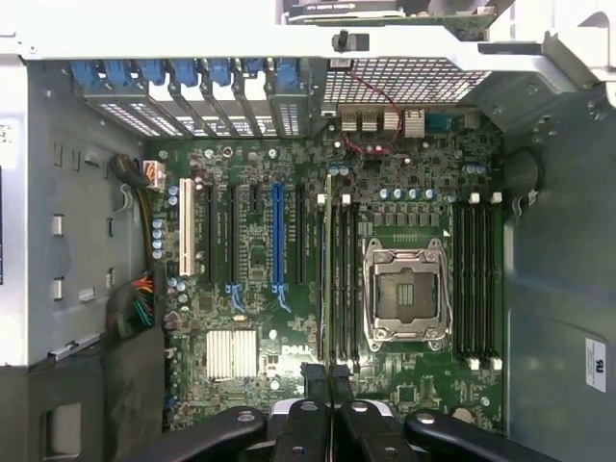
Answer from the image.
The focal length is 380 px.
The point at (534, 291) has a depth from the camera of 304 millimeters.
Relative to the camera, the point at (351, 269) sits at a depth of 344 millimeters.
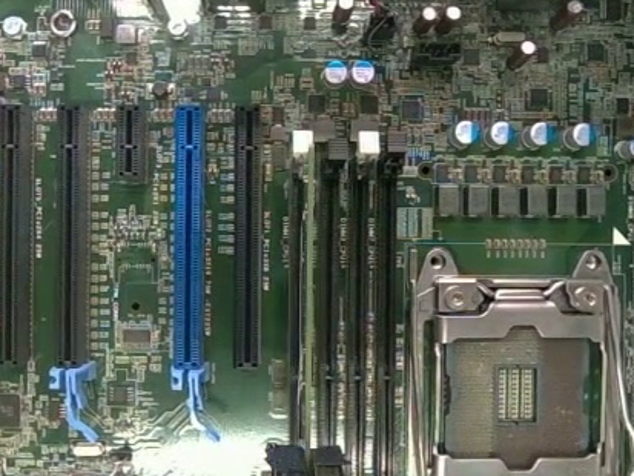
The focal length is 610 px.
The point at (97, 447) has a depth from the camera of 213 millimeters.
Relative to the camera, the point at (108, 208) sits at a depth of 214 millimeters.
